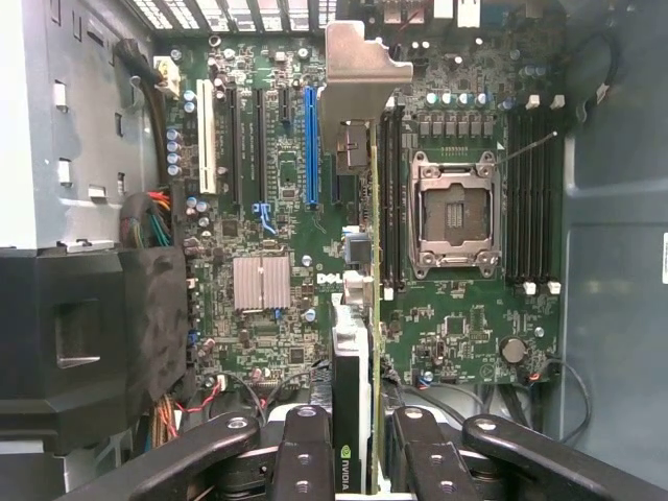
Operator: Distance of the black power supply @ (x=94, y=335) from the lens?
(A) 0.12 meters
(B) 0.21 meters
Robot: (B)
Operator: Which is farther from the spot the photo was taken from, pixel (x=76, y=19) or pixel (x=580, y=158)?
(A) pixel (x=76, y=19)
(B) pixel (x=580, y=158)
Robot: (B)
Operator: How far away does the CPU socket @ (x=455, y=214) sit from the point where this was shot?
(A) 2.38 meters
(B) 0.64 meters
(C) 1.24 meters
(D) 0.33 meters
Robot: (D)
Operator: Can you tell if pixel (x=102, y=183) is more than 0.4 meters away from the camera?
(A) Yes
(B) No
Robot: (B)
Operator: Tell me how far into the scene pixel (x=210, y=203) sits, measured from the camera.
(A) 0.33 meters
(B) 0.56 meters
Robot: (A)
